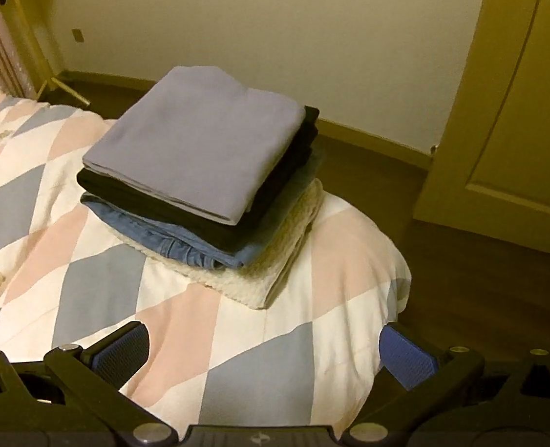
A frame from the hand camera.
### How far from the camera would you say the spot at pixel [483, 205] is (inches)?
42.5 inches

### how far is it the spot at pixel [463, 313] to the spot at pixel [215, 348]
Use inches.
35.9 inches

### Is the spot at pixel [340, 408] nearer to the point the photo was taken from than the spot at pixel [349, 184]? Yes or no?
yes

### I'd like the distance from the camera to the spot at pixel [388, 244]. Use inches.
19.7 inches

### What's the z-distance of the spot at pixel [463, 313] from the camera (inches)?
40.0 inches

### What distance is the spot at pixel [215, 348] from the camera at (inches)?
15.8 inches

